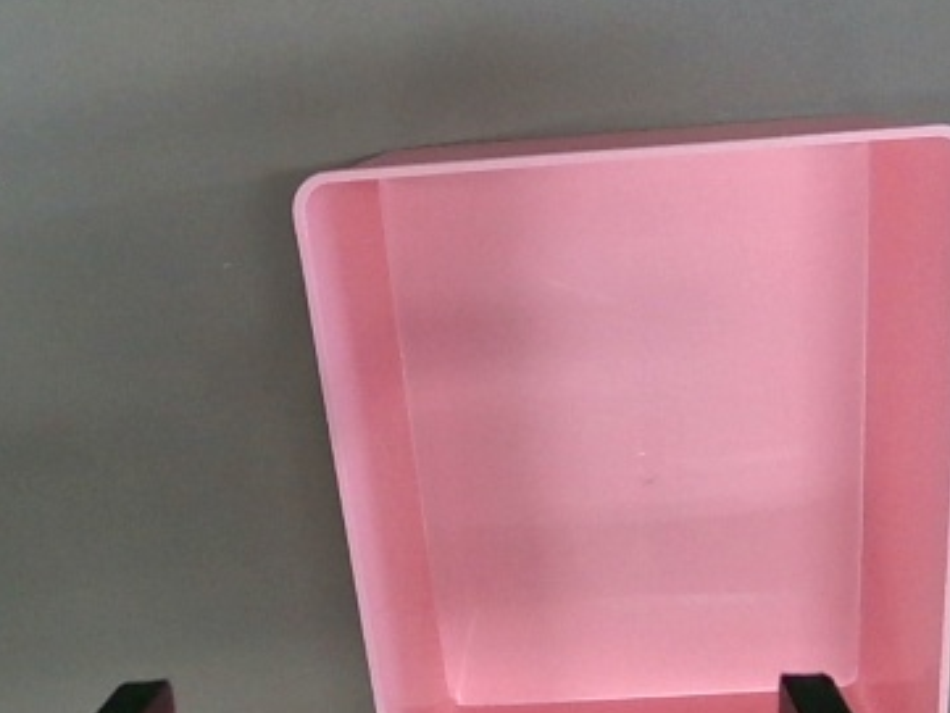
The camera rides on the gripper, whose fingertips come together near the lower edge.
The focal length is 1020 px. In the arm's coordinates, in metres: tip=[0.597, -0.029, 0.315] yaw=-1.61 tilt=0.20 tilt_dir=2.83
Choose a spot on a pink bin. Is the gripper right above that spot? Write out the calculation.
Pink bin: pixel (648, 372)
Where the gripper would land: (551, 240)
Gap right in the picture ≈ 0.046 m
Gap up in the picture ≈ -0.064 m
Picture right, in the arm's axes = (cos(yaw), sin(yaw)) = (cos(-1.61), sin(-1.61)) = (-0.039, -0.999)
Picture up, in the arm's axes = (-sin(yaw), cos(yaw)) = (0.999, -0.039)
Move = gap right × picture right + gap up × picture up = 0.046 × (-0.039, -0.999) + (-0.064) × (0.999, -0.039) = (-0.066, -0.043) m
New position = tip + move = (0.597, -0.029) + (-0.066, -0.043) = (0.531, -0.072) m
Length of the move = √((-0.066)² + (-0.043)²) = 0.079 m
Lined up (within 0.02 m)? 0.079 ≥ 0.02, so no
